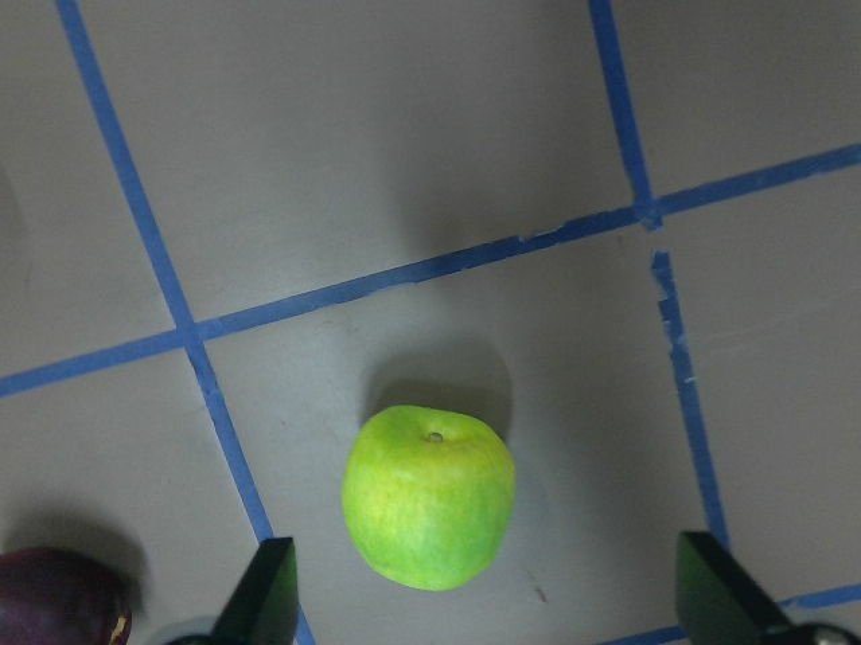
(1) If the green apple at (428,477) and the maroon apple at (61,598) swapped places, which one would move leftward in the picture, the maroon apple at (61,598) or the green apple at (428,477)? Answer in JSON.
Solution: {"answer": "the green apple"}
(2) Would swinging the camera left bring the maroon apple at (61,598) closer to the middle of the image? Answer in JSON.
Solution: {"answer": "yes"}
(3) If a horizontal line swept up the image from its bottom edge, which would it touch first, the maroon apple at (61,598) or the green apple at (428,477)? Answer in JSON.
Solution: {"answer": "the maroon apple"}
